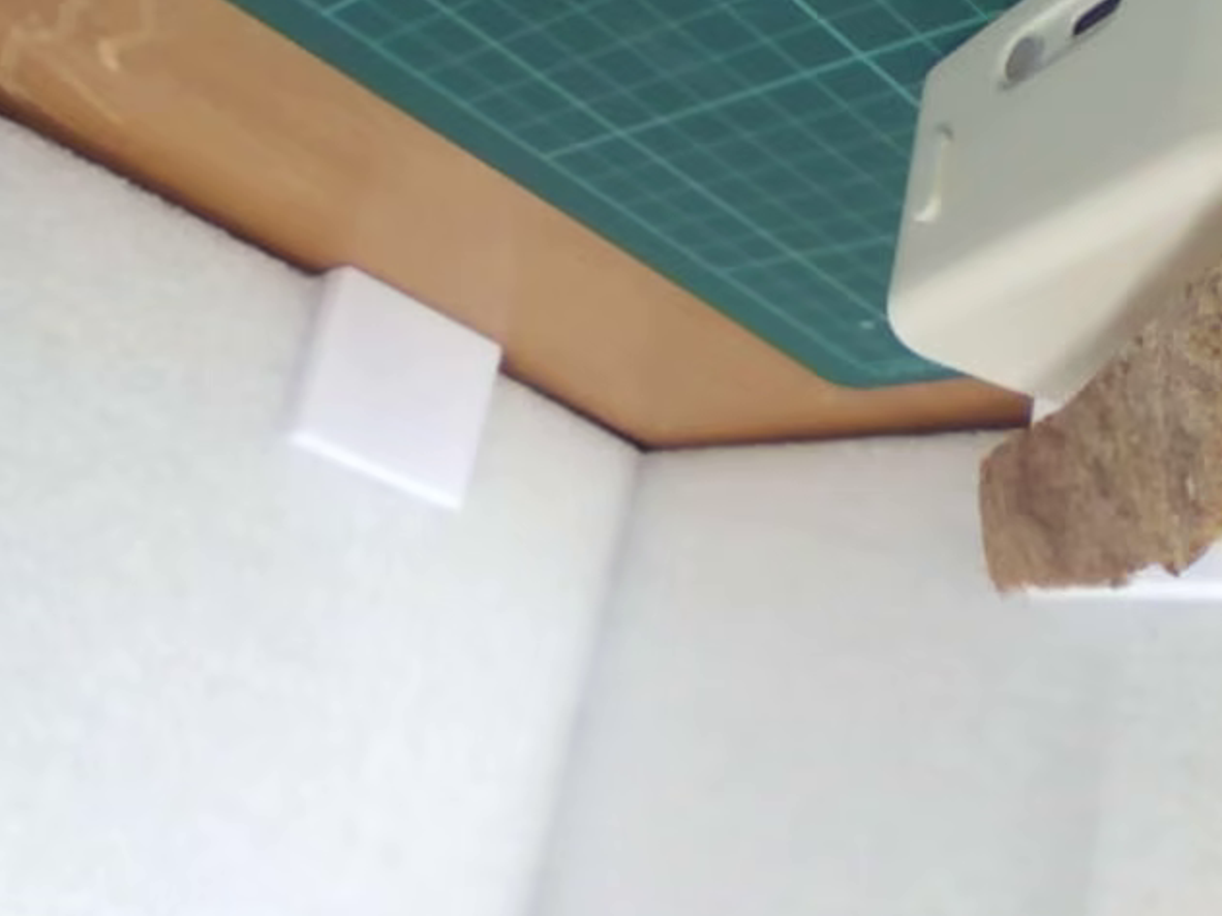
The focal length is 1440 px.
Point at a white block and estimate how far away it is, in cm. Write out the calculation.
Pixel: (392, 399)
Opposite edges: (366, 471), (421, 304)
Span in the image = √((421 - 366)² + (471 - 304)²) = 176 px
True span ≈ 6.3 cm
Depth = focal length × true span / span in the image = 1440 × 6.3 / 176 = 51.5 cm
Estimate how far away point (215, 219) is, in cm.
48.6
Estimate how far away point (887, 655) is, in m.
0.478
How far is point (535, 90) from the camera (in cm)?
35.4
